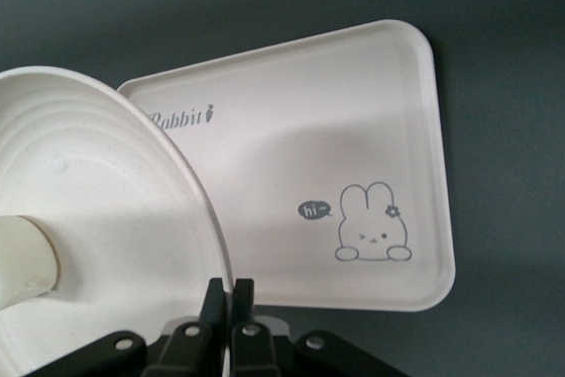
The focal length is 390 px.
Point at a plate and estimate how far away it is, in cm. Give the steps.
Pixel: (310, 136)
Edge pixels: (270, 47), (331, 307)
Size in the image = √((331 − 270)² + (307 − 47)²) = 267 px
Actual size ≈ 22.3 cm
Distance from the camera = focal length × actual size / size in the image = 390 × 22.3 / 267 = 32.6 cm
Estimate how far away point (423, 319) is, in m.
0.297
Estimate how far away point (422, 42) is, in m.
0.285
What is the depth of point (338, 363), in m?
0.102
